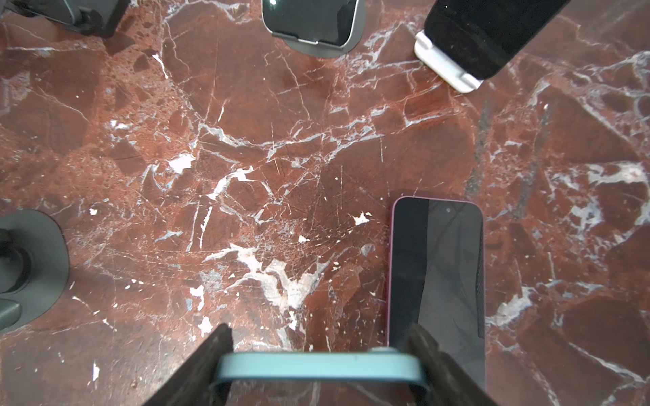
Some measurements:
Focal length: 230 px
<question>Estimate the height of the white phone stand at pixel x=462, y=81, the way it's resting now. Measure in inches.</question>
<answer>Around 0.7 in</answer>
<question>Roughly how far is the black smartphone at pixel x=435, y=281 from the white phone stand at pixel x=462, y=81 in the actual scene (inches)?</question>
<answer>Around 6.4 in</answer>
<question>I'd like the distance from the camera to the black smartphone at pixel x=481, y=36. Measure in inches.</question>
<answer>Around 6.9 in</answer>
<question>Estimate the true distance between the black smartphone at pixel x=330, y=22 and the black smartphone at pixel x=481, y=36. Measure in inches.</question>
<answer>Around 4.6 in</answer>
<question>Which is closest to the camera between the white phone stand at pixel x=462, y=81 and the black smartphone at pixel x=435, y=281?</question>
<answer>The black smartphone</answer>
